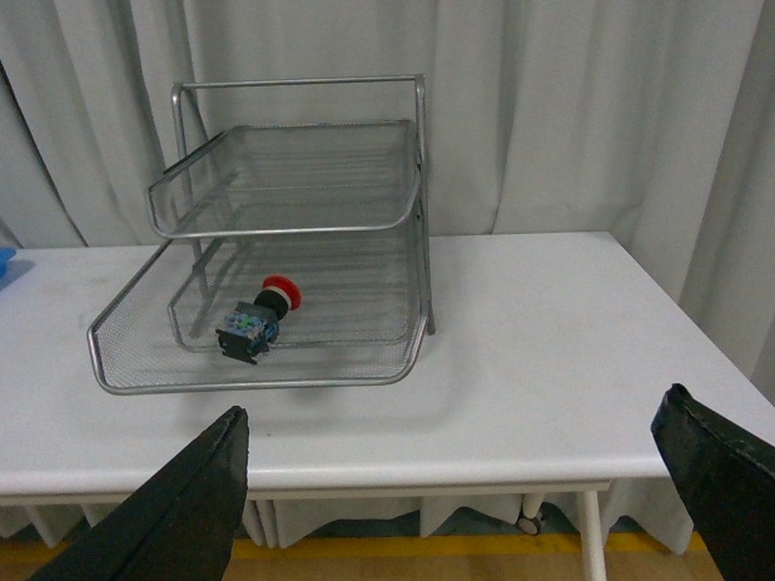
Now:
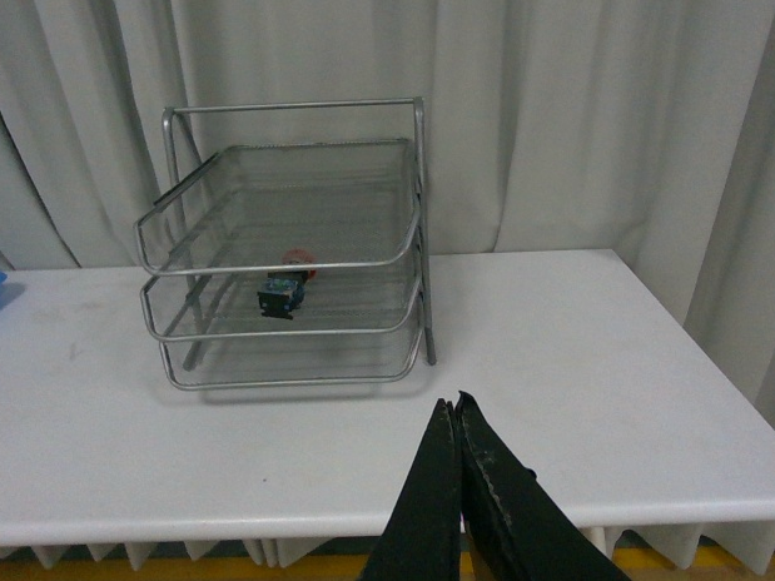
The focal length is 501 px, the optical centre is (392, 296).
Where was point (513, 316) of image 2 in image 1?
[511, 291]
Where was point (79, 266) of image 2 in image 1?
[86, 244]
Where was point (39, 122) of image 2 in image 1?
[50, 100]
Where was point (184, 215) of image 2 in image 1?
[191, 188]
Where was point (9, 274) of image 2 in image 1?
[18, 251]
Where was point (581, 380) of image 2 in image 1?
[576, 348]
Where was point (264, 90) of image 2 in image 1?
[270, 71]
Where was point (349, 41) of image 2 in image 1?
[353, 23]
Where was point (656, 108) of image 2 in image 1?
[650, 91]
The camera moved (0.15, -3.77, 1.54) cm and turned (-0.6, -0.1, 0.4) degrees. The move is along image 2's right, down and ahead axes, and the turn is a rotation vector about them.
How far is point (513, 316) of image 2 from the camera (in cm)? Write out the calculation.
Match in image 1: (511, 291)
Lens distortion: small
Without the rotation = (511, 291) rotated by (0.6, 0.1, -0.4) degrees = (512, 285)
Disparity in y = 285 - 316 = -31 px
Pixels from centre = 285 - 296 = -11 px
Depth = (focal length * move down - pixels from centre * move ahead) / disparity = (501 * (-3.77) - (-11) * 1.54) / (-31) = (-1888.77 - (-16.94)) / (-31) = -1871.83 / (-31) = 60.4 cm
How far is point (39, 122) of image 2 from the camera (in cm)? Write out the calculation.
Match in image 1: (50, 100)
Lens distortion: small
Without the rotation = (50, 100) rotated by (0.6, 0.1, -0.4) degrees = (48, 97)
Disparity in y = 97 - 122 = -25 px
Pixels from centre = 97 - 296 = -199 px
Depth = (focal length * move down - pixels from centre * move ahead) / disparity = (501 * (-3.77) - (-199) * 1.54) / (-25) = (-1888.77 - (-306.46)) / (-25) = -1582.31 / (-25) = 63.3 cm
